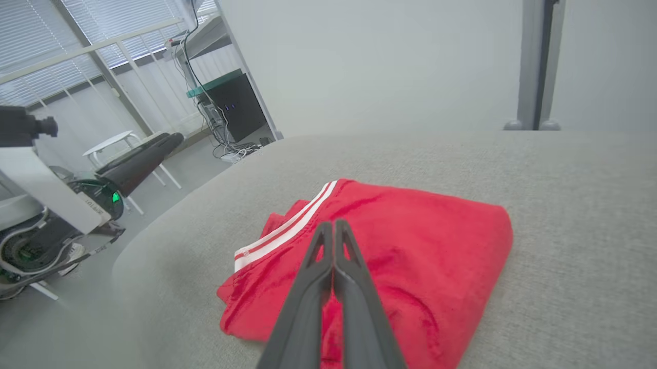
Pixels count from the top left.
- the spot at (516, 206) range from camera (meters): 0.225
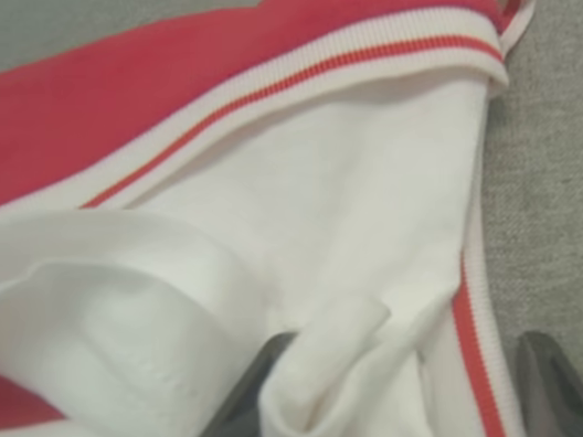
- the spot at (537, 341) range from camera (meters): 0.083
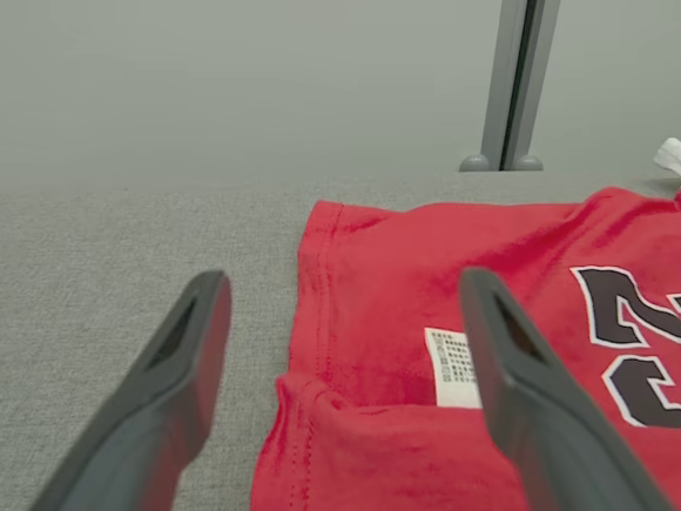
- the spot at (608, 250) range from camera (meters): 0.298
